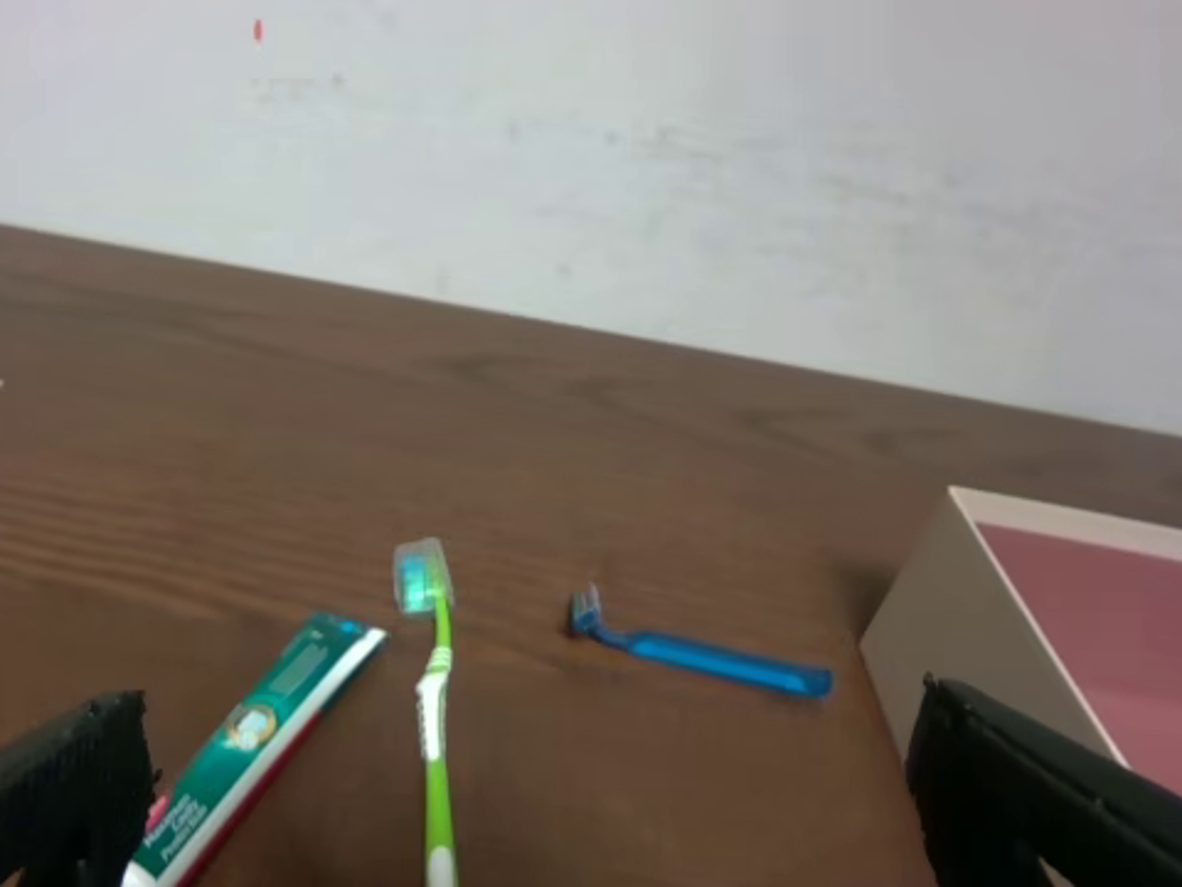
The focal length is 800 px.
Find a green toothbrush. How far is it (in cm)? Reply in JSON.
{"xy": [424, 592], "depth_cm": 33.2}
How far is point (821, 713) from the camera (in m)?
0.328
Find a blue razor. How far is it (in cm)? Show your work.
Pixel: (752, 668)
Opposite edges: (573, 605), (823, 695)
Apparent span = sqrt((823 - 573)**2 + (695 - 605)**2) = 266 px
Real span ~ 10.9 cm
Depth = focal length * real span / apparent span = 800 * 10.9 / 266 = 32.8 cm
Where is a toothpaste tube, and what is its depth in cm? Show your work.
Pixel: (227, 774)
Opposite edges: (218, 730), (272, 773)
Apparent span = sqrt((272 - 218)**2 + (773 - 730)**2) = 69 px
Real span ~ 2.2 cm
Depth = focal length * real span / apparent span = 800 * 2.2 / 69 = 25.5 cm
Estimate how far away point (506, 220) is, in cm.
57.7
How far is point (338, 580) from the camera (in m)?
0.344
